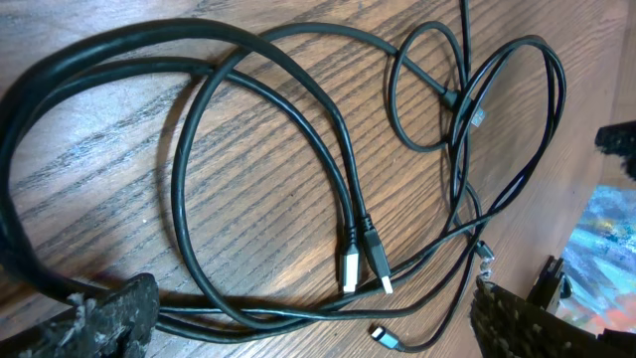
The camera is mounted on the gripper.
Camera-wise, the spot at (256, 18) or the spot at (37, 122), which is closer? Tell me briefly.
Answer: It looks like the spot at (37, 122) is nearer.
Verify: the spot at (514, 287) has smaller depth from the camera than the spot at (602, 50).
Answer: yep
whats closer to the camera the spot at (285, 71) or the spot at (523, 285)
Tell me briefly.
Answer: The nearer one is the spot at (285, 71).
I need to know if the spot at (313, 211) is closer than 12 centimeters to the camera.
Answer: nope
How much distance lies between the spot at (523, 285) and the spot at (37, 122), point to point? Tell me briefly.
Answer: That's roughly 57.2 centimeters.
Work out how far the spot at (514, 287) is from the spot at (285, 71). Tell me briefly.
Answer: Best guess: 46.6 centimeters.
